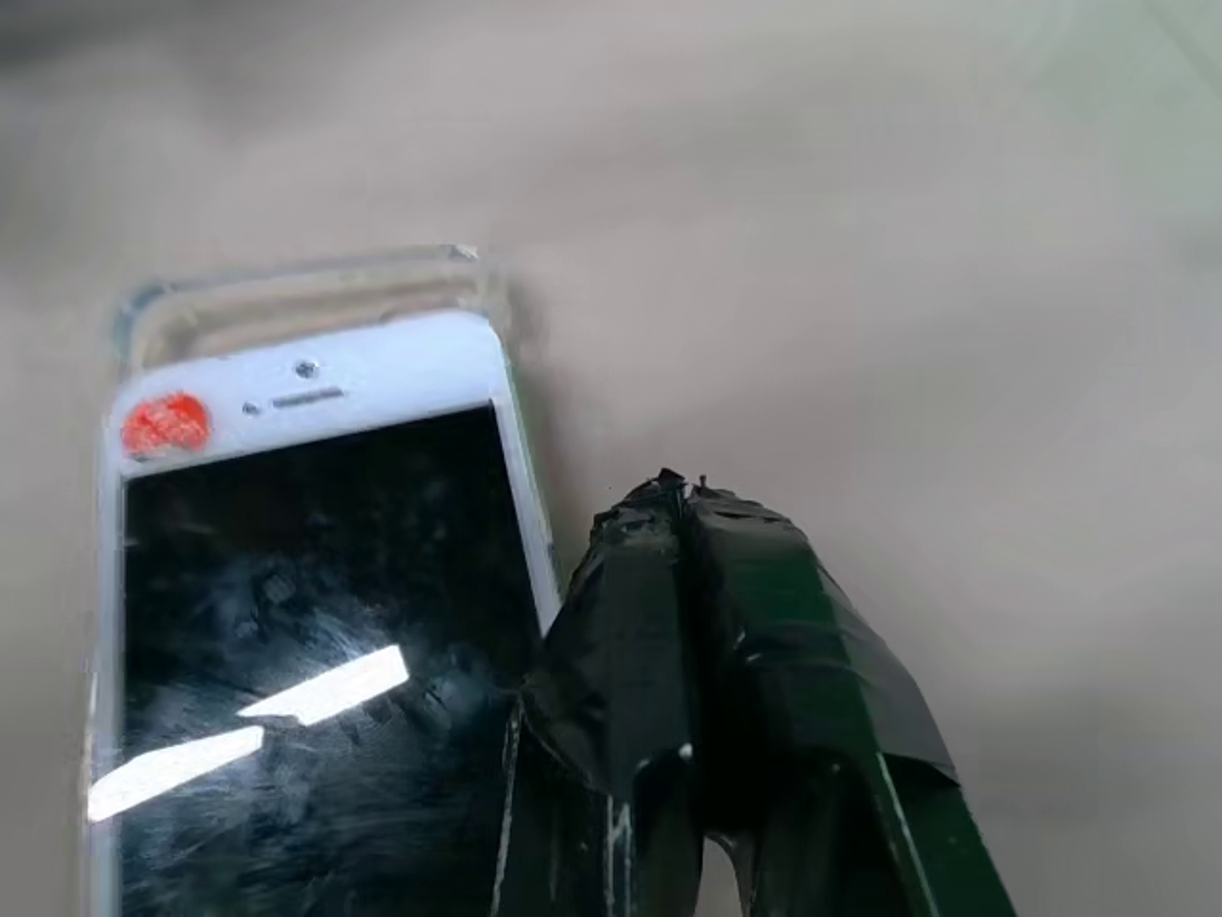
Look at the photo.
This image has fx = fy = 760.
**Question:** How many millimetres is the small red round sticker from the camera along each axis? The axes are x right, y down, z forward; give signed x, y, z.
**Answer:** (-65, -5, 114)

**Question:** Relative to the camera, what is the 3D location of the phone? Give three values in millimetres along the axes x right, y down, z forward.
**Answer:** (-37, 20, 104)

